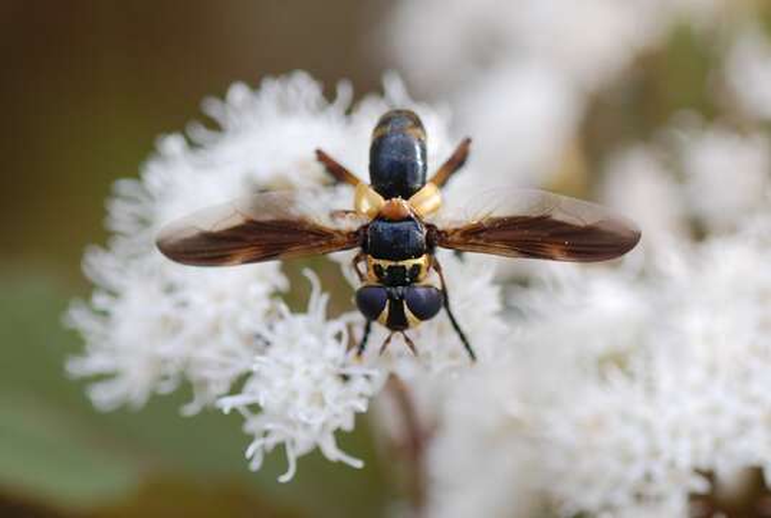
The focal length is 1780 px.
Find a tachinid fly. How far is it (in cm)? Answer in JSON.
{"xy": [399, 230], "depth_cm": 6.7}
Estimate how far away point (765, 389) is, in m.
0.07
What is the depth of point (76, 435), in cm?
8.7
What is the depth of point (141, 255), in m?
0.08
